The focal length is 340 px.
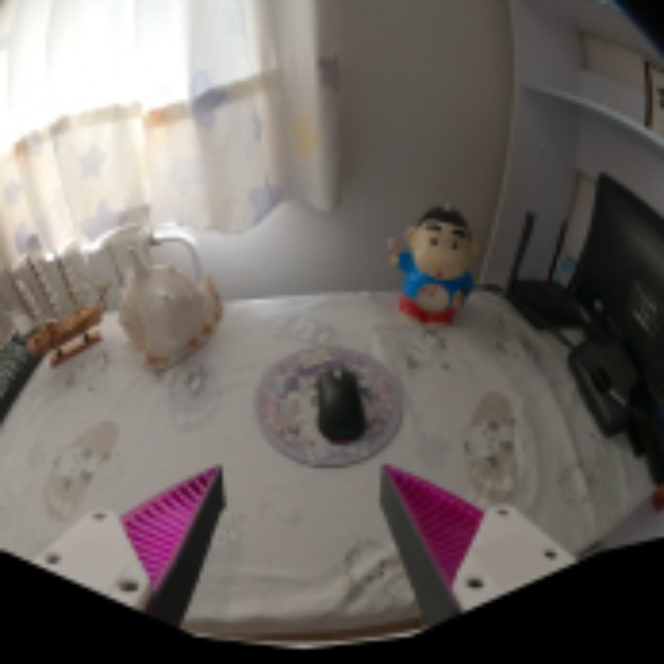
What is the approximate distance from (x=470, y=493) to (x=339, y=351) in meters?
0.322

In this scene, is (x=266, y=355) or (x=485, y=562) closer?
(x=485, y=562)

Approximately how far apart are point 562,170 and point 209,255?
1.061 metres

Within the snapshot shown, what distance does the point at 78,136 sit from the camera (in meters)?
0.490

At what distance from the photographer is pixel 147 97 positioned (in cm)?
48.1

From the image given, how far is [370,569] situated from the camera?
1.060 feet

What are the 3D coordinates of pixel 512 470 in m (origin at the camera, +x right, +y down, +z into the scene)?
(0.278, 0.203, 0.422)

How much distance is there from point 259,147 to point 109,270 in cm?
49.1

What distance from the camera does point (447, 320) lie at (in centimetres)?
64.8

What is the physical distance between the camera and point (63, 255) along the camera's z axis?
0.658 metres

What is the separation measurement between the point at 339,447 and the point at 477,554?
0.388m

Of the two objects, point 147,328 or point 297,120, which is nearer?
point 147,328

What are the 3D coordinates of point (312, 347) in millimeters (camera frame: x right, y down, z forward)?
(-33, 27, 589)

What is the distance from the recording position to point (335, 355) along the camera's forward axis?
1.898 feet

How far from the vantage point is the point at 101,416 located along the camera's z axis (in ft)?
1.451

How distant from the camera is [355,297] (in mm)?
704

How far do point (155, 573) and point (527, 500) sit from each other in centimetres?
49.9

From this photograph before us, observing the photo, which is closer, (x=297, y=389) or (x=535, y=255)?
(x=297, y=389)

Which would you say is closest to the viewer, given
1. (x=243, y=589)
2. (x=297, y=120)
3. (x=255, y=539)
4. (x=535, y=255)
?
(x=243, y=589)

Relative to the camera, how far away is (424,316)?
64.3 centimetres

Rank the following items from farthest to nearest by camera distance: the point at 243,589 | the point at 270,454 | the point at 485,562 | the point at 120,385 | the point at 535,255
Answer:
the point at 535,255
the point at 120,385
the point at 270,454
the point at 243,589
the point at 485,562

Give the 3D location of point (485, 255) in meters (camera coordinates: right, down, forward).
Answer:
(0.472, -0.235, 0.932)

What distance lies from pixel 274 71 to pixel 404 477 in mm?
775
